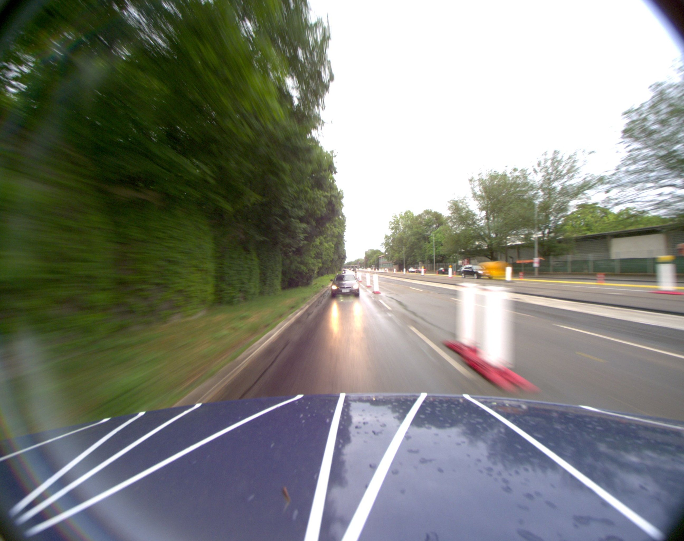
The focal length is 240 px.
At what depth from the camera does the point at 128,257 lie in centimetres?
646

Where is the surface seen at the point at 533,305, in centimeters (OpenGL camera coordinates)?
(839, -141, -1060)

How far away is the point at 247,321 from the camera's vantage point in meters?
7.35

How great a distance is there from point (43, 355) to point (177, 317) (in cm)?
382

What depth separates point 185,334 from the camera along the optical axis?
630cm

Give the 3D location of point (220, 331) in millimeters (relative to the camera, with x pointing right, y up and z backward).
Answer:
(-2948, -1386, -5748)

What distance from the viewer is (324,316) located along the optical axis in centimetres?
924

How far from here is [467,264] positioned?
52.8m

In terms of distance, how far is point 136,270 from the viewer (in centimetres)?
657

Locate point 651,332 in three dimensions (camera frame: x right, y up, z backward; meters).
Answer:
(7.69, -1.48, -5.99)

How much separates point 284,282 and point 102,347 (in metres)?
20.5

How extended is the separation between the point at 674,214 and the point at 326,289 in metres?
25.3

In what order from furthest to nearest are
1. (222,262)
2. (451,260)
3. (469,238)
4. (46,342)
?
(451,260) > (469,238) > (222,262) > (46,342)

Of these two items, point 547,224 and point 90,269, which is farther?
point 547,224

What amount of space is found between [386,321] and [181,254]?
7041 mm

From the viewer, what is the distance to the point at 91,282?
4821mm

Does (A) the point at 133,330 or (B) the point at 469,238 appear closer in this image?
(A) the point at 133,330

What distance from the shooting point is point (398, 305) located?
11.9 meters

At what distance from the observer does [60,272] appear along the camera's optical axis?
4.08 m

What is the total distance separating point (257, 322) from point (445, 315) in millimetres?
6643

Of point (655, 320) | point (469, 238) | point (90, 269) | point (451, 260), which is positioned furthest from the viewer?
point (451, 260)

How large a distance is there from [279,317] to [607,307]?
38.7 ft
